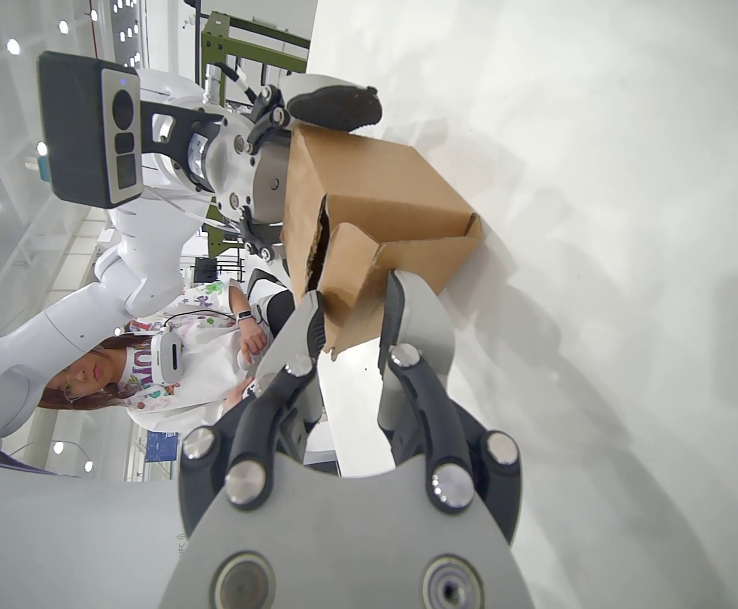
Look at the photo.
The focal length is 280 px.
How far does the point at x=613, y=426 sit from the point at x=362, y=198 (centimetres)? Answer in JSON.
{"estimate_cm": 12.6}

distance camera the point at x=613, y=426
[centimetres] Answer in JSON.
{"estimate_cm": 8.8}

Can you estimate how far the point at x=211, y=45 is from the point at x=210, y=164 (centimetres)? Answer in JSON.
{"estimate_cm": 61.4}

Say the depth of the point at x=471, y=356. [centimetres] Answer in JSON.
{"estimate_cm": 14.9}

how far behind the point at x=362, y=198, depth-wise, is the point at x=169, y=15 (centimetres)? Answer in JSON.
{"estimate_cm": 381.6}

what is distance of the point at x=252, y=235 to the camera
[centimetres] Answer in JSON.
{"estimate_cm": 19.9}

